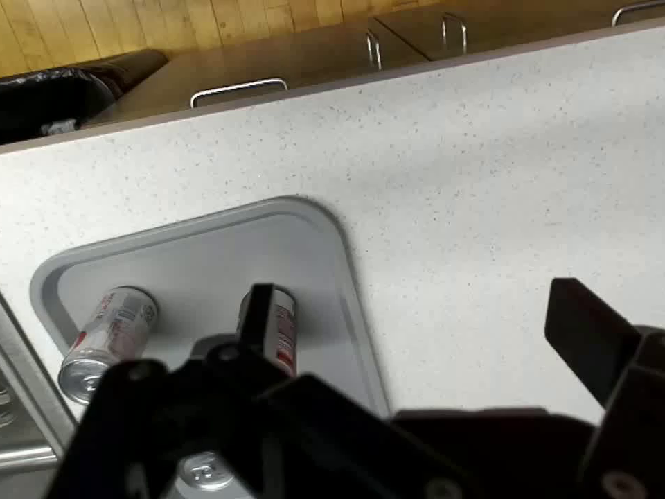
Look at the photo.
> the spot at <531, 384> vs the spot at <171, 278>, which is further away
The spot at <531, 384>
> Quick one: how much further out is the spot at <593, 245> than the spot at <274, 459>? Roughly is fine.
0.40 meters
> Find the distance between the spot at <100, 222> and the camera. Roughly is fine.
0.45 meters
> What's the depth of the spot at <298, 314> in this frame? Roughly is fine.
0.51 meters
